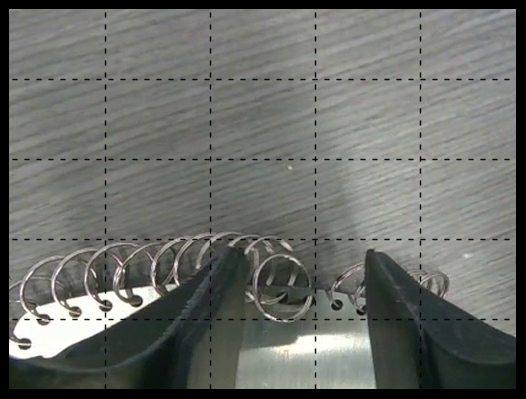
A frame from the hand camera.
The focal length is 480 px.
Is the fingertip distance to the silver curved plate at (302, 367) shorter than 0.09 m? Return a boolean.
true
